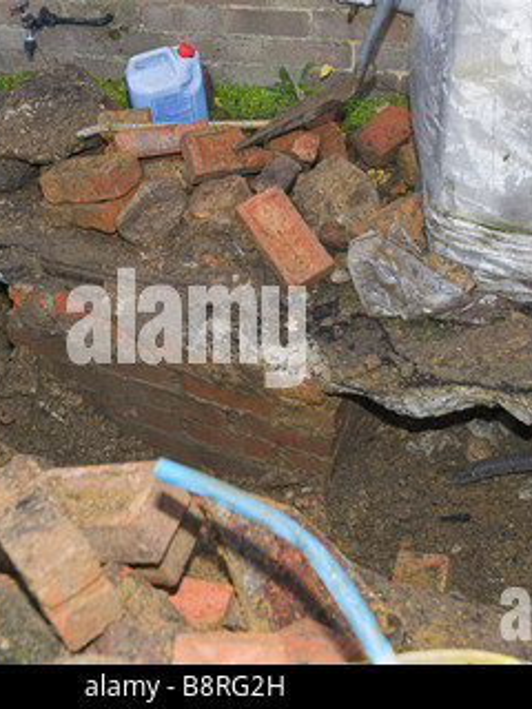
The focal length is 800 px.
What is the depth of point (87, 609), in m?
1.981
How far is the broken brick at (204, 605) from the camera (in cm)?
223.8
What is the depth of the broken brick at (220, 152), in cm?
336.5
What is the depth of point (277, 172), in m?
3.342
